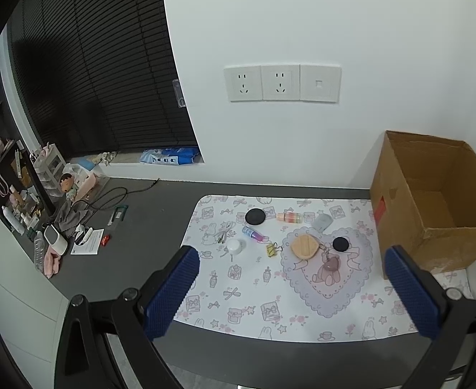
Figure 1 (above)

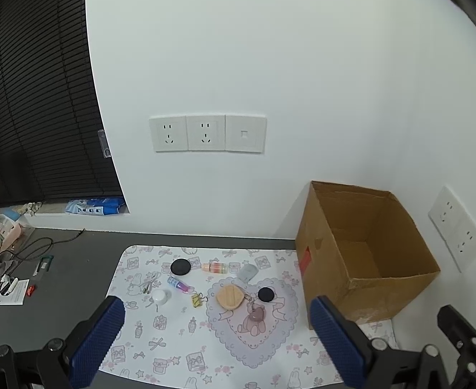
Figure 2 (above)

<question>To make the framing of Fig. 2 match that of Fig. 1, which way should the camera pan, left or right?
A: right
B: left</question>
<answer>B</answer>
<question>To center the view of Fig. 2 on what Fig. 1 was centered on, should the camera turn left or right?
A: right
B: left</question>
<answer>B</answer>
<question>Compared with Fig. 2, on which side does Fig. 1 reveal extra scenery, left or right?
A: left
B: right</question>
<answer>A</answer>
